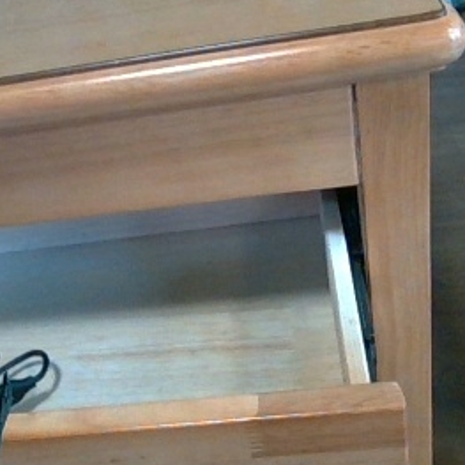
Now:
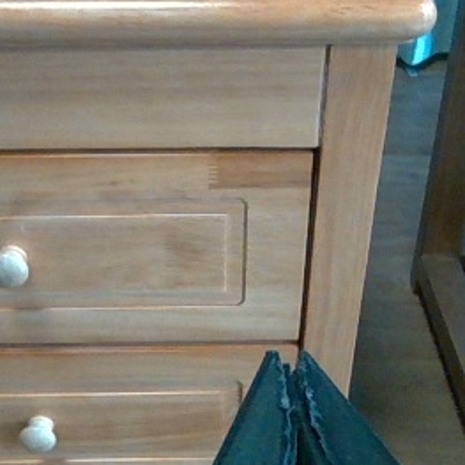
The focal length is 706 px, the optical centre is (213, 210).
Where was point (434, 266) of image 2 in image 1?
out of view
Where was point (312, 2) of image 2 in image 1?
[326, 45]
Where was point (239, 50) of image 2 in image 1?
[259, 101]
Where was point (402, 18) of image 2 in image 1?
[426, 48]
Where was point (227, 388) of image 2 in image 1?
hidden
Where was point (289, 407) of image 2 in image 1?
on the gripper
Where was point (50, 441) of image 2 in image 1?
out of view
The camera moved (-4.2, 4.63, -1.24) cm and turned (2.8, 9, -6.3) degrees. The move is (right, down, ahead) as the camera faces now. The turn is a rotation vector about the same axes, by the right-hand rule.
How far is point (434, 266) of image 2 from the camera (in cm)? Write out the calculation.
Same point in image 1: out of view, so can't triangulate
Depth by eye ≈ 88.4 cm
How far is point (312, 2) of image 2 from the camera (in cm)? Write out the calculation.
Same point in image 1: (326, 45)
Lens distortion: small
Corrected for the turn = (326, 45) rotated by (-2.8, -9, 6.3) degrees = (229, 90)
Parallax in y = 90 - 2 = 88 px
Pixels from centre = 90 - 210 = -120 px
Depth = (focal length · move down - pixels from centre · move ahead) / parallax = (706 · 4.63 - (-120) · (-1.24)) / 88 = (3268.78 - 148.8) / 88 = 3119.98 / 88 = 35.5 cm
